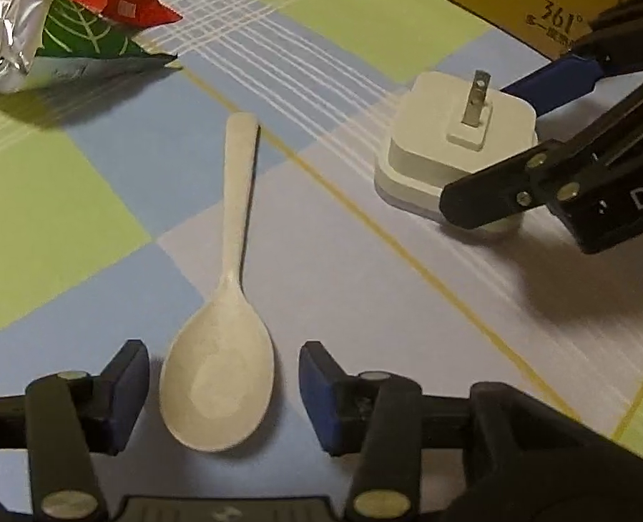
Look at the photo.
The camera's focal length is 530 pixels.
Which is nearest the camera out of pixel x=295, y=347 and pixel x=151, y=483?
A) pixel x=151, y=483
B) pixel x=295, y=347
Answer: A)
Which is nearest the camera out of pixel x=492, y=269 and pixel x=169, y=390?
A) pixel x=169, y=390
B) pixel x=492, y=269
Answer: A)
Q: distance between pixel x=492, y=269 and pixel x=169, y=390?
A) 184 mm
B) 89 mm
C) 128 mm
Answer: C)
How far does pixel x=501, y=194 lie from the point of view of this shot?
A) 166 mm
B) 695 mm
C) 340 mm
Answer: A)
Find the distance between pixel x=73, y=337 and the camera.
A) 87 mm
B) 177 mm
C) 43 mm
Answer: B)
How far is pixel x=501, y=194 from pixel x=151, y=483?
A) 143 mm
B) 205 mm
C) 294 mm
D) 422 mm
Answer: A)
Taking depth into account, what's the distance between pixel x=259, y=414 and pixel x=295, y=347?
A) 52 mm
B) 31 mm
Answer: B)
